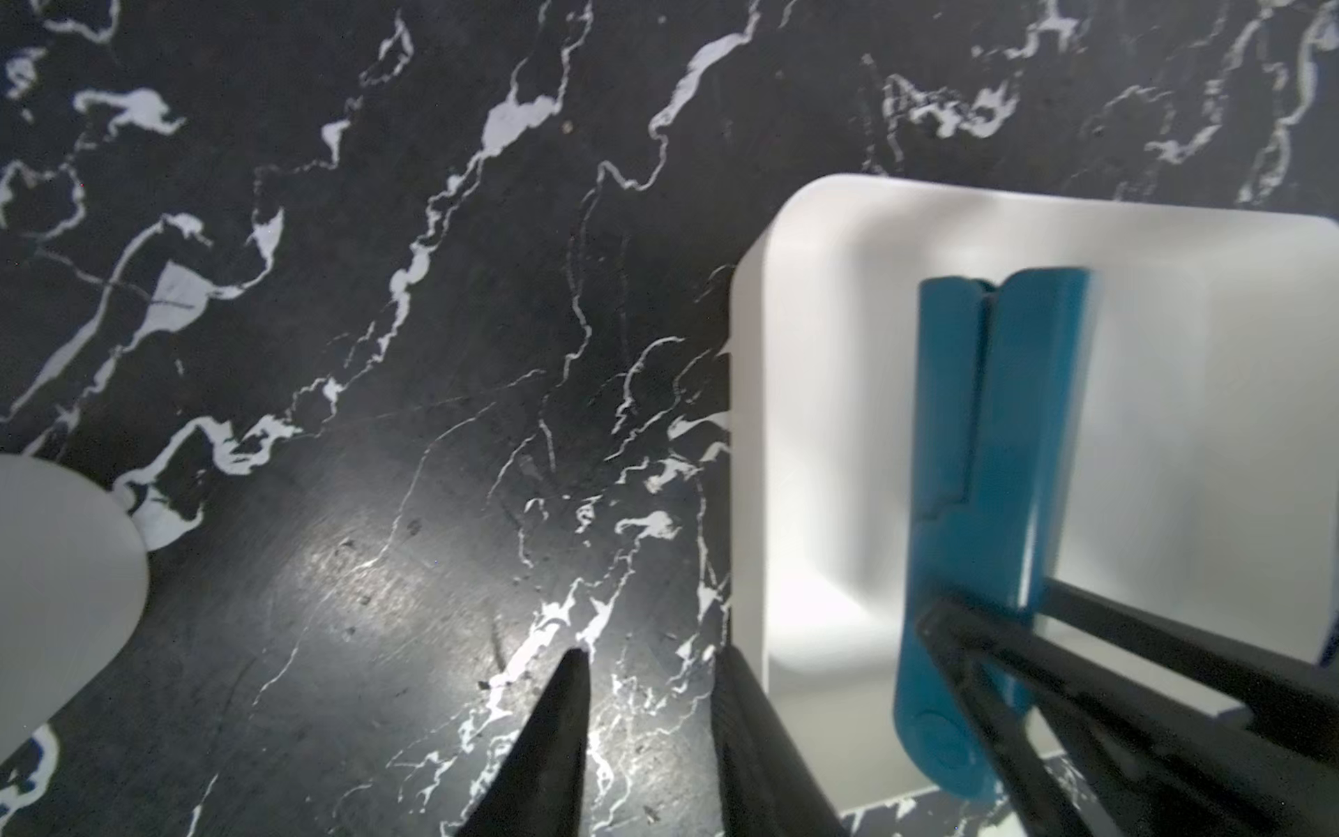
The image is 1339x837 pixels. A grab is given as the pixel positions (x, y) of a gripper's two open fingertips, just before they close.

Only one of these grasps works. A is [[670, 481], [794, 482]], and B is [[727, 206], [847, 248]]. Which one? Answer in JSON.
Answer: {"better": "A", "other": "off_balance"}

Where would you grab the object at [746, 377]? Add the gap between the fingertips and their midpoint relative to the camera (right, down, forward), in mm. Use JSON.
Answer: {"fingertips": [[668, 455], [796, 430]], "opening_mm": 50, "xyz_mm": [28, 11, 169]}

